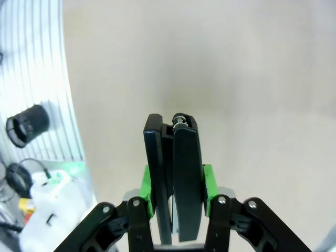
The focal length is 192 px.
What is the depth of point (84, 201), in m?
0.470
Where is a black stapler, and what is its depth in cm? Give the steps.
Position in the image: (181, 163)
Edges: (151, 180), (202, 173)
Span in pixels = √((202 − 151)² + (180 − 173)²) = 51 px
Physical span ≈ 3.3 cm
Depth = focal length × physical span / span in pixels = 192 × 3.3 / 51 = 12.4 cm
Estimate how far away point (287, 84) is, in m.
0.227
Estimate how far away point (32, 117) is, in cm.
38.3
